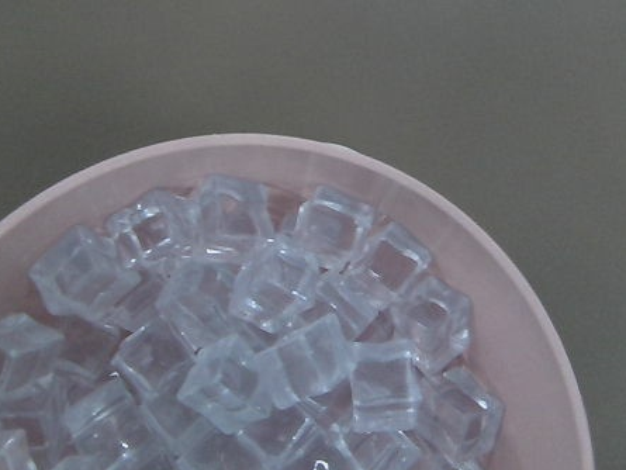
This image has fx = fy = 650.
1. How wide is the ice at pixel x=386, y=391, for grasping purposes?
approximately 2 centimetres
